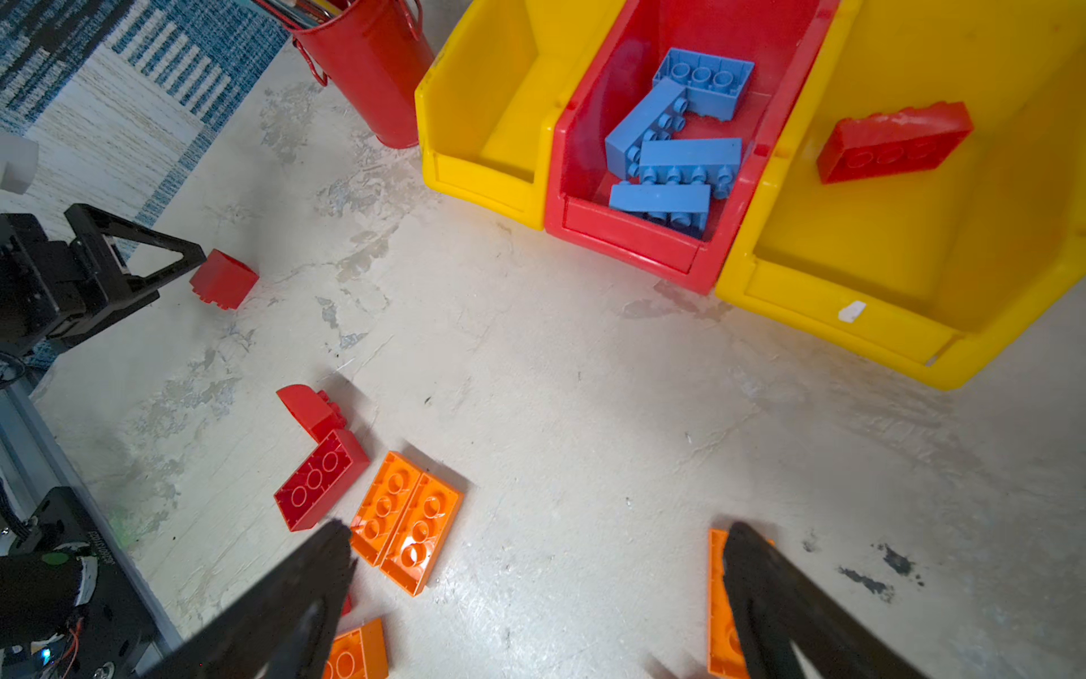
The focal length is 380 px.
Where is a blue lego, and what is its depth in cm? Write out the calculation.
Location: (714, 78)
Opposite edges: (657, 70), (743, 93)
Apparent size = √((743 - 657)² + (93 - 70)²) = 89 px
Real size ≈ 6.5 cm
Distance from the camera = focal length × real size / apparent size = 380 × 6.5 / 89 = 27.8 cm
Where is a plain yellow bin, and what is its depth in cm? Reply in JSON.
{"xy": [948, 250], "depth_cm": 22.4}
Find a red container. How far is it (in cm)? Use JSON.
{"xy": [771, 34], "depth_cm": 25.2}
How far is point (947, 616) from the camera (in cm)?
18.6
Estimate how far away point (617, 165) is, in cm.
28.9
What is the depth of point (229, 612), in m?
0.067
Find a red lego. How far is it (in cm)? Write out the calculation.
Location: (880, 145)
Opposite edges: (890, 115), (900, 173)
Apparent size = √((900 - 890)² + (173 - 115)²) = 59 px
Real size ≈ 3.8 cm
Distance from the camera = focal length × real size / apparent size = 380 × 3.8 / 59 = 24.5 cm
